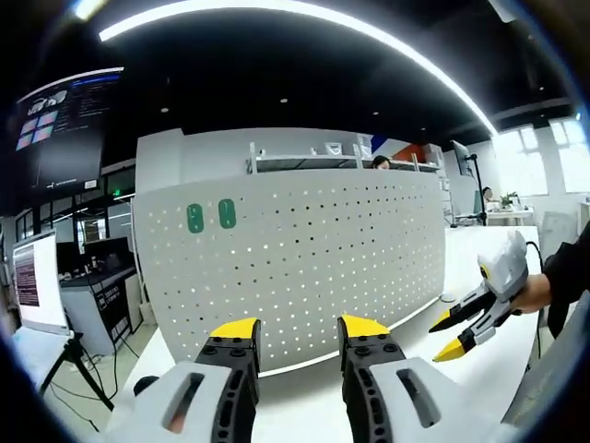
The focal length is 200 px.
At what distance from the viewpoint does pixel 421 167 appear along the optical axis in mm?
3431

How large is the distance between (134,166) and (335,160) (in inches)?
134.20

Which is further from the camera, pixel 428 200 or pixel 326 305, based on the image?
pixel 428 200

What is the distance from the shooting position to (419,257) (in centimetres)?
41.1

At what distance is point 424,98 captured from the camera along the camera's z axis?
225.9 cm

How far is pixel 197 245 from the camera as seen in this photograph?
0.271 meters

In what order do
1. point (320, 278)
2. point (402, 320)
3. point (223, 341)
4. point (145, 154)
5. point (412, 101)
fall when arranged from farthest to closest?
point (412, 101) → point (145, 154) → point (402, 320) → point (320, 278) → point (223, 341)

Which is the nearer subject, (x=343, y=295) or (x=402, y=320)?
(x=343, y=295)

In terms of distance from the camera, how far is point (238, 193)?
11.38 inches

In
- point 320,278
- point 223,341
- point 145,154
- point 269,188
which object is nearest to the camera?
point 223,341

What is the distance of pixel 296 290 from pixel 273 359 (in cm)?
15.0

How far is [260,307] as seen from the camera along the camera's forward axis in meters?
0.300

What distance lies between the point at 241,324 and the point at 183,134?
329.3 cm

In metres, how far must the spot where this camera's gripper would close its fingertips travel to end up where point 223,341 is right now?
0.059

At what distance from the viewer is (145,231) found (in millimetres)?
244

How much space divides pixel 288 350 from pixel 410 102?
12.299 feet

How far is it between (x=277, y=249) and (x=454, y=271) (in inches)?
29.20

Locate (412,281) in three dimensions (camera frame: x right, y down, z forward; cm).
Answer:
(28.4, 13.2, 40.5)

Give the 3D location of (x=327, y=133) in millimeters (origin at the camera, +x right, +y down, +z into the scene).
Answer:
(564, -1691, 3225)

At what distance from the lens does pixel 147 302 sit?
1777 mm

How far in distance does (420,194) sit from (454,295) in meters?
0.344

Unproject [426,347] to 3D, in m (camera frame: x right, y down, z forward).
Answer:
(0.268, 0.249, 0.279)

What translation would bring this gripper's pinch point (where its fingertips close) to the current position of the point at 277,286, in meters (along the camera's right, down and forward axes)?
(-0.029, 0.047, 0.183)

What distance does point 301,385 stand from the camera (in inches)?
10.52

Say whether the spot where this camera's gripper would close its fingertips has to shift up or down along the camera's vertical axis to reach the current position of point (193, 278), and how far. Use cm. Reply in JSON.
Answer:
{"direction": "down", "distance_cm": 3.0}

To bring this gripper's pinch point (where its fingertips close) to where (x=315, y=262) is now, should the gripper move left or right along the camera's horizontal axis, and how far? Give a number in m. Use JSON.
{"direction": "right", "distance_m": 0.035}
